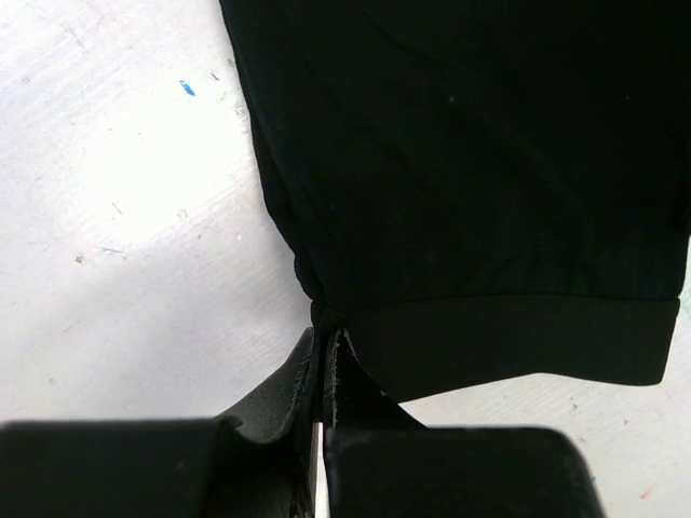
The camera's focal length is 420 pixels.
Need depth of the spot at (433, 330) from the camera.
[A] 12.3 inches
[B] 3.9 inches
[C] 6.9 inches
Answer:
[C] 6.9 inches
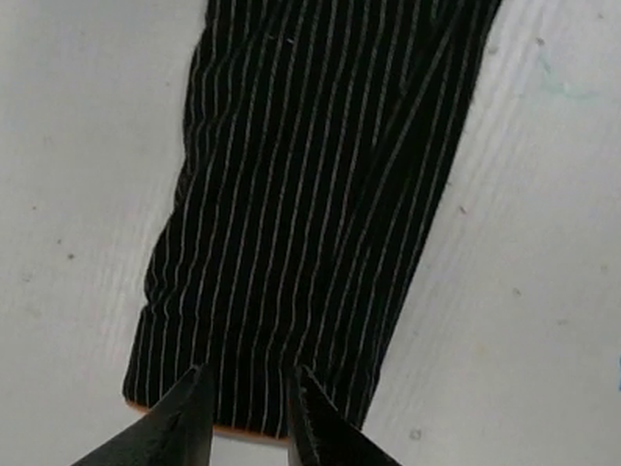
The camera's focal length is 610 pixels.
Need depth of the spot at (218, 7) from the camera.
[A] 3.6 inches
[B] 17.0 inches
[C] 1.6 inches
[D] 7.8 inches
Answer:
[D] 7.8 inches
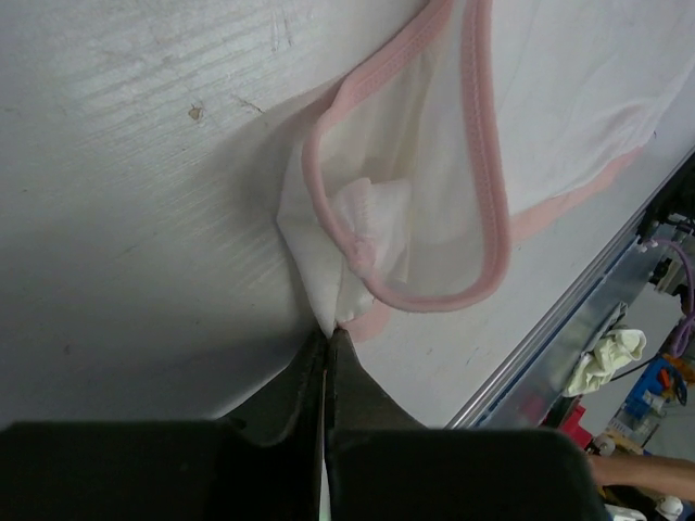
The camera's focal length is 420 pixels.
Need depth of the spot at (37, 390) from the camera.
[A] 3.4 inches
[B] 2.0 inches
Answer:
[A] 3.4 inches
